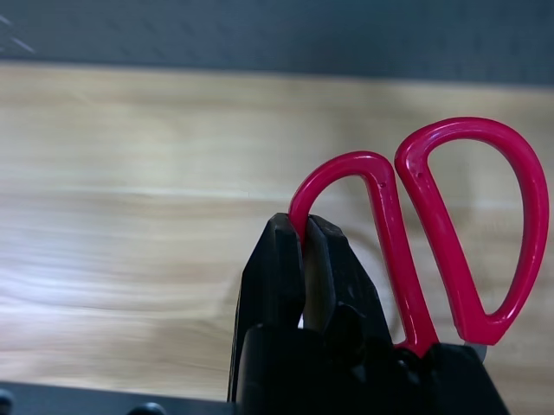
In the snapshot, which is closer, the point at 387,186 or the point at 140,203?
the point at 387,186

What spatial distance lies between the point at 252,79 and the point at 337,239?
18.6 centimetres

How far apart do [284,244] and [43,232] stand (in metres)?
0.199

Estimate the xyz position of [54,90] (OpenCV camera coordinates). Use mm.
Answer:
(-165, -91, 258)

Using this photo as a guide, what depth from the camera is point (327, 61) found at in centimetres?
23.5

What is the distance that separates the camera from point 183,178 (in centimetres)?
23.1

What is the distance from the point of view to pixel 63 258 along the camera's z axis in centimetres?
21.7

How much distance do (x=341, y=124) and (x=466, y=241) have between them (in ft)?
0.364

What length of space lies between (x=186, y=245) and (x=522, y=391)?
207 mm

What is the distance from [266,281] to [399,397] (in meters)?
0.037

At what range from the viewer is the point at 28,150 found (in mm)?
244

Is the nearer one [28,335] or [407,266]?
[407,266]

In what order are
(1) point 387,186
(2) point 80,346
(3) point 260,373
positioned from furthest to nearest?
1. (2) point 80,346
2. (1) point 387,186
3. (3) point 260,373

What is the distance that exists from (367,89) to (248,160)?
0.102 m

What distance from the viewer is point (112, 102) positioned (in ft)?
0.830

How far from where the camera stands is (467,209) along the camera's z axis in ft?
0.712

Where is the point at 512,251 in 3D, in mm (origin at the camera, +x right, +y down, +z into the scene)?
(147, 25, 207)

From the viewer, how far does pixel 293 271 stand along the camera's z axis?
0.279 feet

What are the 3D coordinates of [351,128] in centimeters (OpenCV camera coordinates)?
(5.5, -5.8, 23.8)

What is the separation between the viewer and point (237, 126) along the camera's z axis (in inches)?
9.55

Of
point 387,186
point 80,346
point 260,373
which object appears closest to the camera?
point 260,373

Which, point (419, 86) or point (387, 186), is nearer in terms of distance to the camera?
point (387, 186)

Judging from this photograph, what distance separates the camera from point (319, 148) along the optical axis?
234 millimetres
